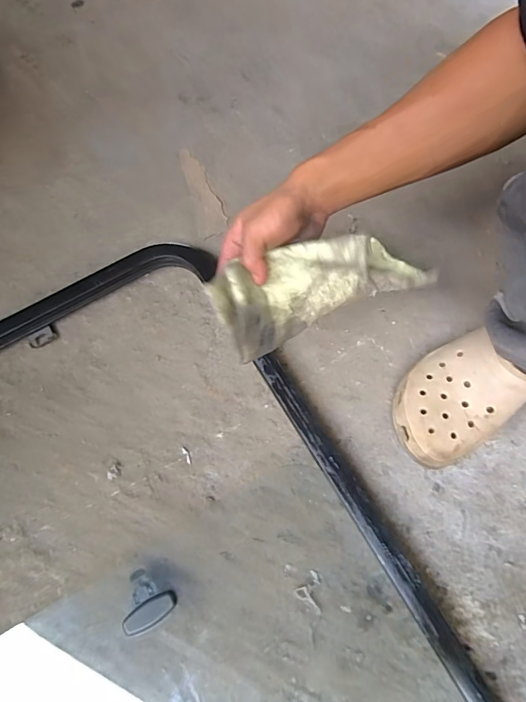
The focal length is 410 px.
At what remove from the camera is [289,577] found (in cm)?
42.4

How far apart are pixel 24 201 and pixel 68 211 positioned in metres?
0.073

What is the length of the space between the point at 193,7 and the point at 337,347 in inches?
29.60

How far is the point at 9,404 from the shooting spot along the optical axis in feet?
1.677

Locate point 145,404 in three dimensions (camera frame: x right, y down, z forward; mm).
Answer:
(-143, 65, 504)

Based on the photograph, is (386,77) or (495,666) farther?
(386,77)

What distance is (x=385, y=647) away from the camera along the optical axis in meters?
0.401

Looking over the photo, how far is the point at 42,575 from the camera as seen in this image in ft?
1.440

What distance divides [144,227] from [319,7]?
54.5 centimetres

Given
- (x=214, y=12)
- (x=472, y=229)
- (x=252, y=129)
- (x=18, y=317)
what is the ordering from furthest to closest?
(x=214, y=12) → (x=252, y=129) → (x=472, y=229) → (x=18, y=317)

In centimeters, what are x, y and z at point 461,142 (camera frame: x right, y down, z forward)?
(15.3, -16.0, 31.8)

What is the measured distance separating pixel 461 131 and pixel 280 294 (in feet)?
0.623

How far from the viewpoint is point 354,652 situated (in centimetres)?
40.0

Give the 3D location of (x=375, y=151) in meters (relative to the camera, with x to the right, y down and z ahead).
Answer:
(0.091, -0.161, 0.334)

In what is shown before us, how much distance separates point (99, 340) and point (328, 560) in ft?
1.244

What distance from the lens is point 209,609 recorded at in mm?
414

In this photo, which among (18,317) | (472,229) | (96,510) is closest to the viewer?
(96,510)

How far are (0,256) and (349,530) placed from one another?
599mm

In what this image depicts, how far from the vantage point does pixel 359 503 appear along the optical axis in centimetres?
42.2

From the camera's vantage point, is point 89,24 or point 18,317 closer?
point 18,317

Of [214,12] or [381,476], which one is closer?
[381,476]

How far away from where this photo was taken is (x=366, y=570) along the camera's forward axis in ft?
1.399

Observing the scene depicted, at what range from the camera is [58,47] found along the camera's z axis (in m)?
0.774
